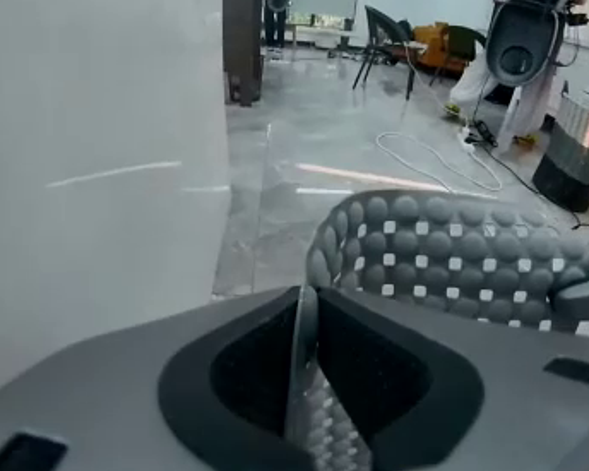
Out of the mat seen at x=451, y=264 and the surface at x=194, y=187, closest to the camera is the mat seen at x=451, y=264.
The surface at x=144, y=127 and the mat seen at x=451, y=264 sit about 302 mm from each other.
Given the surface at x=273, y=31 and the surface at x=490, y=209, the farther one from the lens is the surface at x=273, y=31.
